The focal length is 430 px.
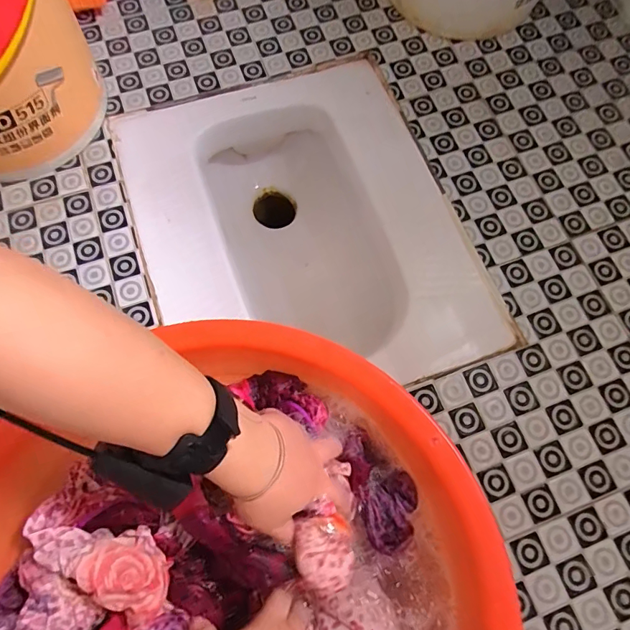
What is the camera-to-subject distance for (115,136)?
63.7 cm

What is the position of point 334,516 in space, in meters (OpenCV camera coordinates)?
(0.017, 0.173, 0.373)

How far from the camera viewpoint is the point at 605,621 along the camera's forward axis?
44.4 centimetres

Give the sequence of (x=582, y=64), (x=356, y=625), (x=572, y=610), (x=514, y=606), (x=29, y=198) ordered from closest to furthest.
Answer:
(x=514, y=606)
(x=356, y=625)
(x=572, y=610)
(x=29, y=198)
(x=582, y=64)

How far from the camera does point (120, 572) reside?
34.3 centimetres

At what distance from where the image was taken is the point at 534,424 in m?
0.503

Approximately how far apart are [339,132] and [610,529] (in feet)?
1.997

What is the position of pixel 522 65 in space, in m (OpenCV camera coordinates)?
(0.330, -0.396, 0.688)

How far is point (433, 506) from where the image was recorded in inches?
15.94

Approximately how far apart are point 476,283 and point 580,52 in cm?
46.9

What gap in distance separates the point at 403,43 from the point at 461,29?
0.093m

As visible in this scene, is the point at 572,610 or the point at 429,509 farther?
the point at 572,610

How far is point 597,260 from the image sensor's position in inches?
22.63

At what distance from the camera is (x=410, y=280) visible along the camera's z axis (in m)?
0.569

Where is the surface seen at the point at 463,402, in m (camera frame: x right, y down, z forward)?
(0.174, 0.103, 0.509)

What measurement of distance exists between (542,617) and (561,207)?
1.632 ft

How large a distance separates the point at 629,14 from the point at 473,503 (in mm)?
829

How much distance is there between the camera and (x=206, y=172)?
654 mm

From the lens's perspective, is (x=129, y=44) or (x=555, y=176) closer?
(x=555, y=176)

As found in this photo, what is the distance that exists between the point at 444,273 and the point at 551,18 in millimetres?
519

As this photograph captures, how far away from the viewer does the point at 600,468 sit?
491mm

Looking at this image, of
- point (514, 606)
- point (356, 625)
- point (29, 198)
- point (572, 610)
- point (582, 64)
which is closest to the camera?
point (514, 606)
